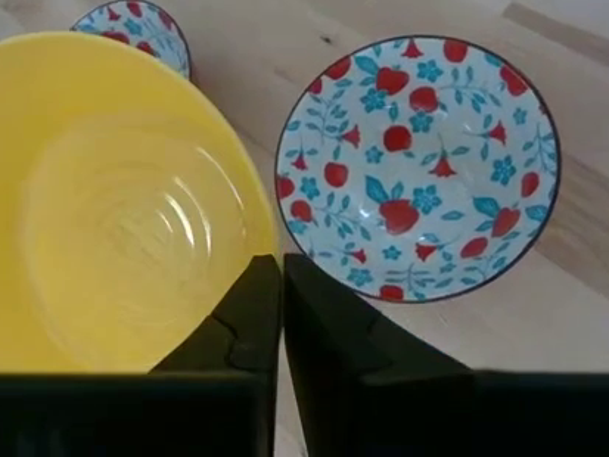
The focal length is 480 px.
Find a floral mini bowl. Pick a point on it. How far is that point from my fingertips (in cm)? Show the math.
Where the fingertips would meet: pixel (283, 280), depth ≈ 11.0 cm
Floral mini bowl: pixel (418, 167), depth ≈ 25.3 cm
Forward = object depth - fingertip depth = 25.3 - 11.0 = 14.3 cm
Right of the fingertips ≈ 8.5 cm
Down from the fingertips ≈ -3.5 cm
Total distance = sqrt(forward^2 + right^2 + down^2) = sqrt(14.3^2 + 8.5^2 + (-3.5)^2) = 17.0 cm
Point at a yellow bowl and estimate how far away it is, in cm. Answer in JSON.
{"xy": [74, 223], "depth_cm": 16.2}
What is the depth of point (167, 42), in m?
0.30
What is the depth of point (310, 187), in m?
0.25
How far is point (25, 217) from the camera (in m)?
0.16
